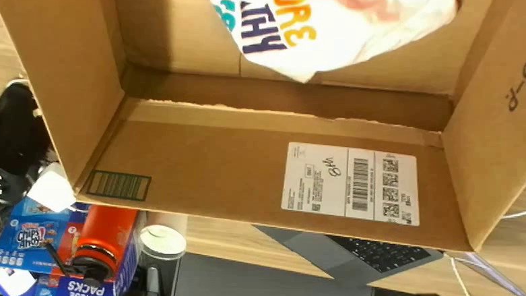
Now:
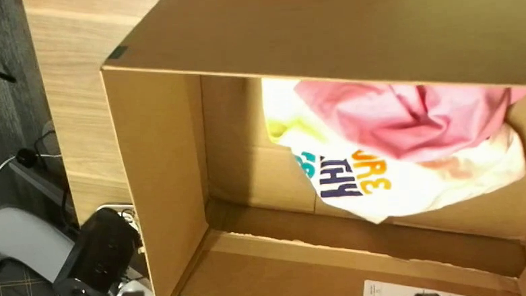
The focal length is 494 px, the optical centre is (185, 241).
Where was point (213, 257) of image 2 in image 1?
[131, 127]
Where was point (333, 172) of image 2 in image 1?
[255, 23]
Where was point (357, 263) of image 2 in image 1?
[281, 126]
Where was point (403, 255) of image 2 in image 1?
[329, 114]
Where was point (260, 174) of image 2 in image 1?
[180, 31]
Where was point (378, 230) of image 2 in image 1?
[305, 91]
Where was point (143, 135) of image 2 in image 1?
out of view
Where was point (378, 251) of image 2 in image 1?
[304, 111]
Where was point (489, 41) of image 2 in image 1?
out of view
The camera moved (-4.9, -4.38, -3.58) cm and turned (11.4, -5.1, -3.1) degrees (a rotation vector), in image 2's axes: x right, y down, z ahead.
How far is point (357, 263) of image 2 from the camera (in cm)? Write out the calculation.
Same point in image 1: (281, 126)
Lens distortion: small
Corrected for the turn = (281, 126) rotated by (-11.4, 5.1, 3.1) degrees = (328, 231)
Parallax in y = 231 − 263 = -32 px
Pixels from centre = 231 − 241 = -10 px
Depth = (focal length × move down − pixels from centre × move ahead) ÷ parallax = (494 × (-4.38) − (-10) × (-3.58)) ÷ (-32) = (-2163.72 − 35.8) ÷ (-32) = -2199.52 ÷ (-32) = 68.7 cm
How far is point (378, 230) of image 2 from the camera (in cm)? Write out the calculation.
Same point in image 1: (305, 91)
Lens distortion: small
Corrected for the turn = (305, 91) rotated by (-11.4, 5.1, 3.1) degrees = (353, 199)
Parallax in y = 199 − 230 = -31 px
Pixels from centre = 199 − 241 = -42 px
Depth = (focal length × move down − pixels from centre × move ahead) ÷ parallax = (494 × (-4.38) − (-42) × (-3.58)) ÷ (-31) = (-2163.72 − 150.36) ÷ (-31) = -2314.08 ÷ (-31) = 74.6 cm
